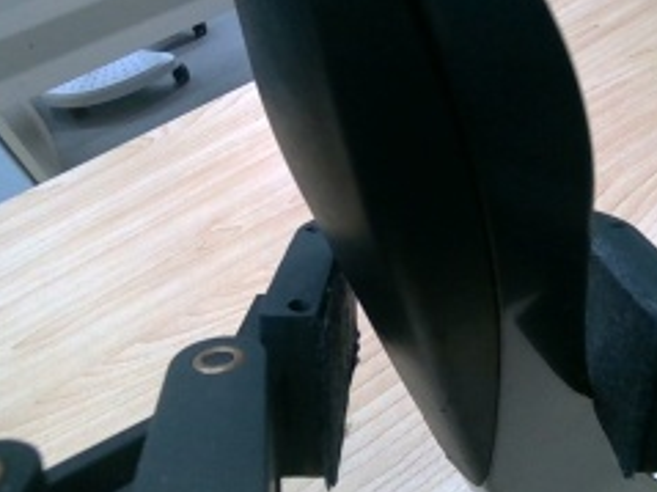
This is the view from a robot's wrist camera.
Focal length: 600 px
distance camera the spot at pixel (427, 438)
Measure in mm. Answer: Approximately 276mm.
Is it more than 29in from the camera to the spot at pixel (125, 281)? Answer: Nope.
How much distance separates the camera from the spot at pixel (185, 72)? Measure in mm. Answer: Approximately 1956mm.
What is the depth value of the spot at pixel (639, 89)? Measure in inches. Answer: Approximately 16.1in.
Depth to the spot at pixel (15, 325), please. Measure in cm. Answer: Approximately 41.4cm.
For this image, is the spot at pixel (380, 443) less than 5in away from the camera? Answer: Nope.
